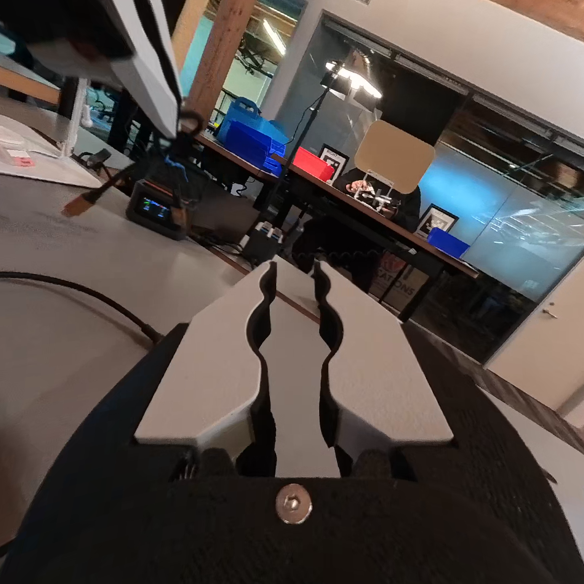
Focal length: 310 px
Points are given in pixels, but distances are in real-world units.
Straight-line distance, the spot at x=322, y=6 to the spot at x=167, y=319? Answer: Around 173.1 in, point to point.
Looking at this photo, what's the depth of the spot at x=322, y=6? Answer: The depth is 130.9 in.
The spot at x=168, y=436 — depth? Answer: About 2.6 in from the camera.
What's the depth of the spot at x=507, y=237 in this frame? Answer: It's roughly 131.1 in from the lens.
